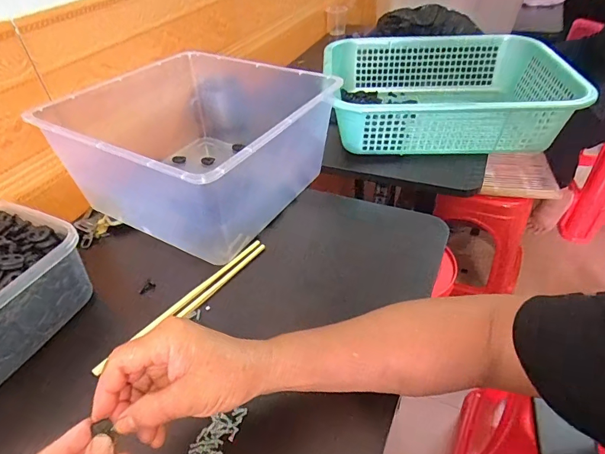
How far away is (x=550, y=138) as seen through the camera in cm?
60.0

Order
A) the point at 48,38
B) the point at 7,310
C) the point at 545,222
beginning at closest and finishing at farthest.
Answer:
the point at 7,310 → the point at 48,38 → the point at 545,222

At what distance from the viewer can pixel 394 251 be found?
0.514 meters

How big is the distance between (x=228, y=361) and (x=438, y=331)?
170mm

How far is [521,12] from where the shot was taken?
118.9 centimetres

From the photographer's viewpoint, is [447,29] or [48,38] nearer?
[48,38]

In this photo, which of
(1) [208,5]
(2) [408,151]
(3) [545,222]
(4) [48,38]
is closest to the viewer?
(4) [48,38]

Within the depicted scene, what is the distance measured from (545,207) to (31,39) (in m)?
1.596

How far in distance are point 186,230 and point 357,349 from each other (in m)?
0.246

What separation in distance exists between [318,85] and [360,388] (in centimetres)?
43.1

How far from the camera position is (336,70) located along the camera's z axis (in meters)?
0.782

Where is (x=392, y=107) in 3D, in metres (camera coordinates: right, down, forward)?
(0.125, -0.167, 0.563)

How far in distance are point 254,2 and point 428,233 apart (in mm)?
912

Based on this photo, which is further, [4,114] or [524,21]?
[524,21]

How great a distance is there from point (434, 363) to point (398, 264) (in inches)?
7.40

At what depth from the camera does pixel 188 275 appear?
51.6cm

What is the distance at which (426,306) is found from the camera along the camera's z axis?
13.75 inches

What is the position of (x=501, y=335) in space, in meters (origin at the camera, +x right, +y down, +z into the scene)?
(0.158, 0.086, 0.319)

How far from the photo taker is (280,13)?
1154mm

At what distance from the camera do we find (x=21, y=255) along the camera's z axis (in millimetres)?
406

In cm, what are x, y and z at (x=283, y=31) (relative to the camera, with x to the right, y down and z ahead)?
(-5.9, -59.9, 123.1)

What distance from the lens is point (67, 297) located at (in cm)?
43.5
